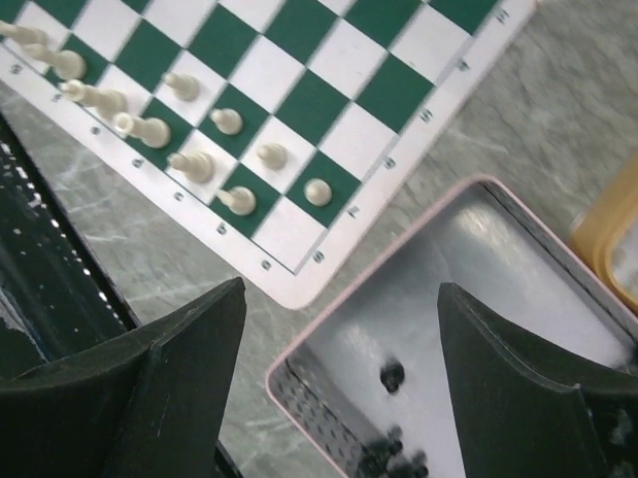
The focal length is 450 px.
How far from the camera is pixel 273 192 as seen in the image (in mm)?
293

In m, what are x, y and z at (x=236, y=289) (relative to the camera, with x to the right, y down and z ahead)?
(-0.025, 0.016, 0.143)

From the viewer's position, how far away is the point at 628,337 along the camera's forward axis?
0.836 ft

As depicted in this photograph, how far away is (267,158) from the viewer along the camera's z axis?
0.916ft

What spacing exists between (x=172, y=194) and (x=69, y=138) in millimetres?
85

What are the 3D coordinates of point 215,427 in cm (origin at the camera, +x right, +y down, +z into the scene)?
(-2.7, 5.0, 12.2)

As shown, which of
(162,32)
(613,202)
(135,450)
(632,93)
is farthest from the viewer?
(162,32)

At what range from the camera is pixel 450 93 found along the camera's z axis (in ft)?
0.877

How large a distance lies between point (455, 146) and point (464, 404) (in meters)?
0.195

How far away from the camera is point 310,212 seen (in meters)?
0.289

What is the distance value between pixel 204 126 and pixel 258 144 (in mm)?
38

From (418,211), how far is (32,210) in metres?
0.269

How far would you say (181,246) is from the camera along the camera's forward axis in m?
0.310

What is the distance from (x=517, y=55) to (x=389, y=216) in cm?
12.5

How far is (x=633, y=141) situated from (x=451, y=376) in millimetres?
218

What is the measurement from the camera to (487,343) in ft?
0.295

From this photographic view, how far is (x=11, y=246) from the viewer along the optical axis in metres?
0.333

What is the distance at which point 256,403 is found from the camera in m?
0.307

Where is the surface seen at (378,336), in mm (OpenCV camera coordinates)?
(39, 62, 285)

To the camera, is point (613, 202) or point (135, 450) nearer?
point (135, 450)

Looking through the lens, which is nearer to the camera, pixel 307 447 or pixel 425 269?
pixel 425 269

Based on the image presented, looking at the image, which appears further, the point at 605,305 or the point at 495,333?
the point at 605,305

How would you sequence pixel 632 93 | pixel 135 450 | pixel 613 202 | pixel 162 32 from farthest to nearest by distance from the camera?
pixel 162 32
pixel 632 93
pixel 613 202
pixel 135 450
